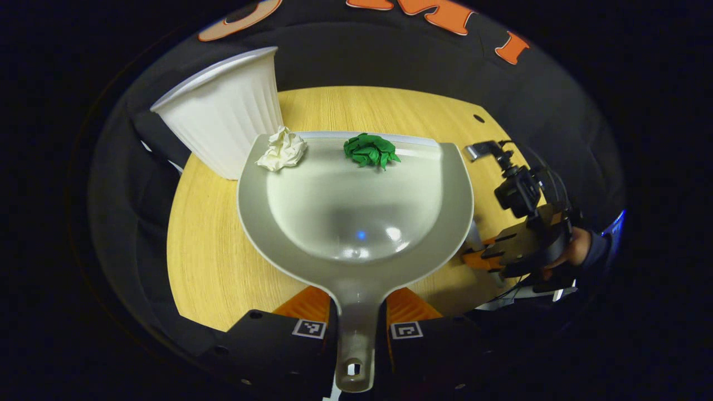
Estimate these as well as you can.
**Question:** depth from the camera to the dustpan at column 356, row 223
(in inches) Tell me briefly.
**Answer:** 5.7 inches or so.

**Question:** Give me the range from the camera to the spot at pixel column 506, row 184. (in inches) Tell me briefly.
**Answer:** About 4.1 inches.

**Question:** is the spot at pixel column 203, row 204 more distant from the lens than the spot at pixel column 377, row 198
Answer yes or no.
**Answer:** yes

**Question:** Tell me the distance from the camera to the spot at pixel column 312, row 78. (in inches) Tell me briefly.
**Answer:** Estimated at 12.5 inches.

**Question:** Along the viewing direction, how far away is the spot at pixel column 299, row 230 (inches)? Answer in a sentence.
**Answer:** The spot at pixel column 299, row 230 sits about 5.5 inches away.

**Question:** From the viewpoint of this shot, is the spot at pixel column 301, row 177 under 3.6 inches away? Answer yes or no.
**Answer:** no

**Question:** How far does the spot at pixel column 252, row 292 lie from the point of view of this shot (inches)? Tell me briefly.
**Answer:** About 6.9 inches.

